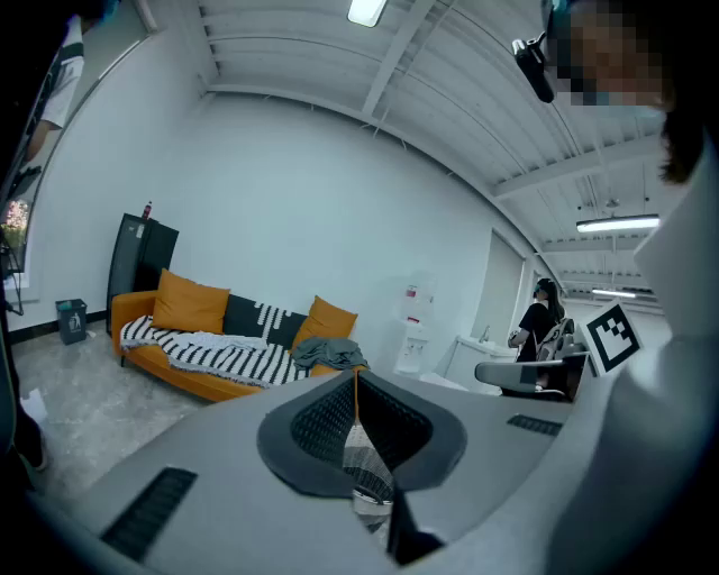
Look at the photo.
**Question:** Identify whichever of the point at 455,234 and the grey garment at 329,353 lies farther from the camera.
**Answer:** It's the point at 455,234.

